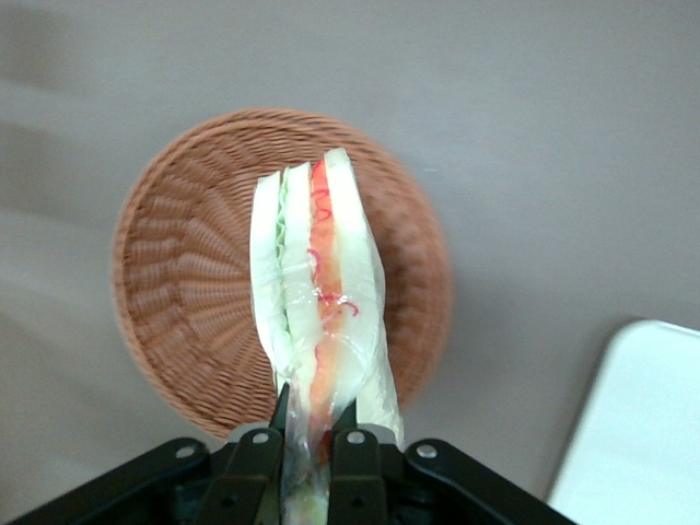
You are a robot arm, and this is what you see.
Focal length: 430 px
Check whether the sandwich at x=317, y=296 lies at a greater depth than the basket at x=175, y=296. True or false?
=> False
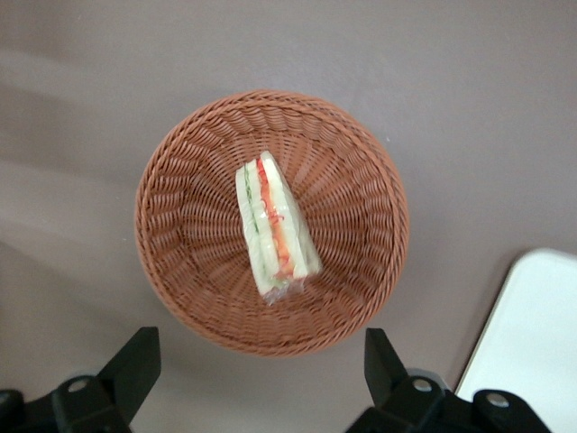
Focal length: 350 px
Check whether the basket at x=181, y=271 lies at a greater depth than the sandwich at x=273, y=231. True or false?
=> True
